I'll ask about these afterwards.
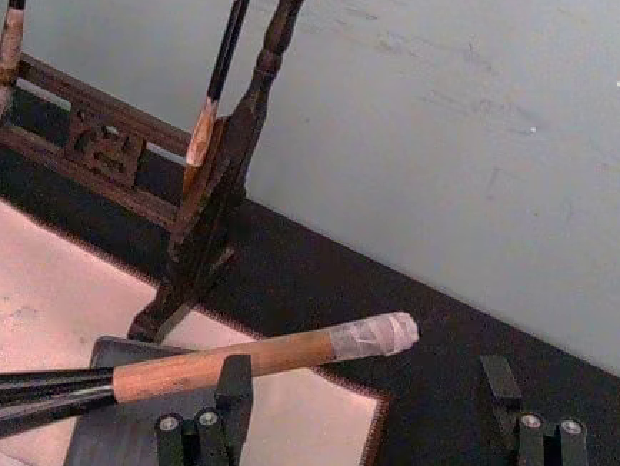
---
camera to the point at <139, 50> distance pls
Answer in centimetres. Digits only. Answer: 47.5
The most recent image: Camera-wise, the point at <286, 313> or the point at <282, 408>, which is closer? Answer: point at <282, 408>
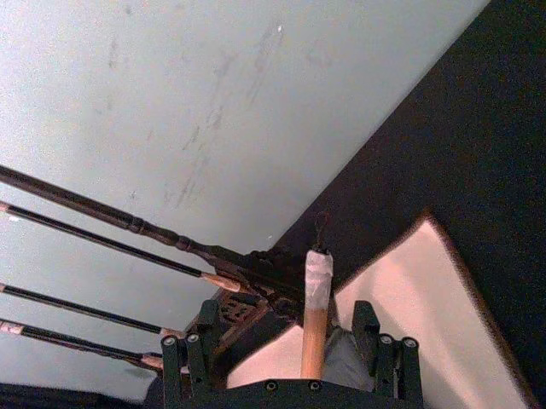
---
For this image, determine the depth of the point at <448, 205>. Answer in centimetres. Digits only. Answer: 25.9
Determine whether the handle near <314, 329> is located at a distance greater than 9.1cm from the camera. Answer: Yep
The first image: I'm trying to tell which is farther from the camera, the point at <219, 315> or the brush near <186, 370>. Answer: point at <219, 315>
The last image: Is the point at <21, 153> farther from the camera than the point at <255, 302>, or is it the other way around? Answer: point at <21, 153>
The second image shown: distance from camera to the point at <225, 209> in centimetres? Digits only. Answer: 47.9
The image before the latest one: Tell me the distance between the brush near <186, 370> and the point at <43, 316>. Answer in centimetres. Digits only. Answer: 14.0
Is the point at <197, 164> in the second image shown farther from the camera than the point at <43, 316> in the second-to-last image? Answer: Yep
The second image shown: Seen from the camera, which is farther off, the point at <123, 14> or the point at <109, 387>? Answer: point at <109, 387>
